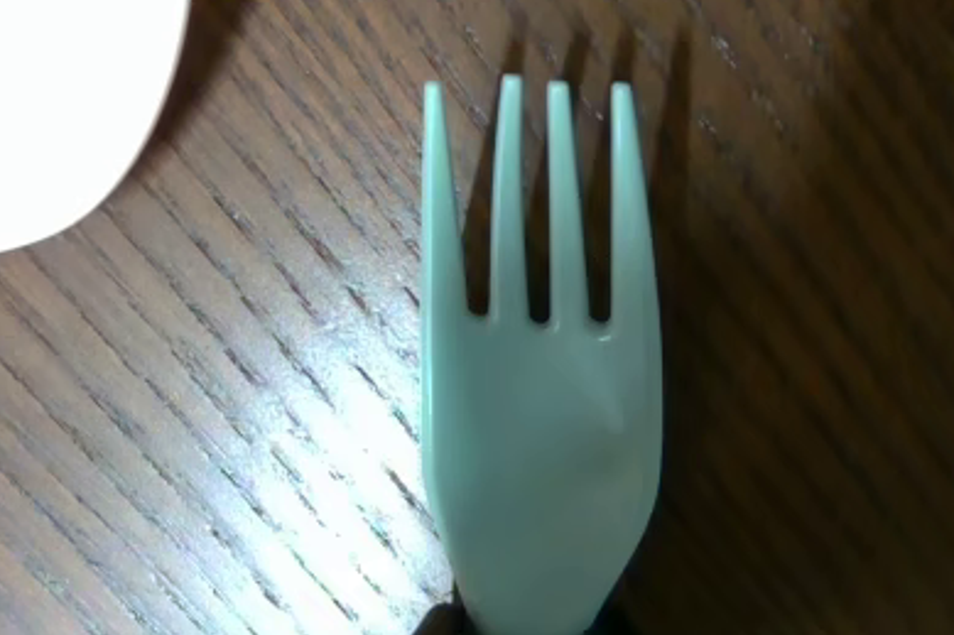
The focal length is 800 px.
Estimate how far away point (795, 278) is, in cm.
7.8
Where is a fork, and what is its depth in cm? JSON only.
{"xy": [540, 391], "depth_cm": 8.0}
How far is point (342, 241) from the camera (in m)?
0.083
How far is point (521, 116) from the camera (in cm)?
7.6
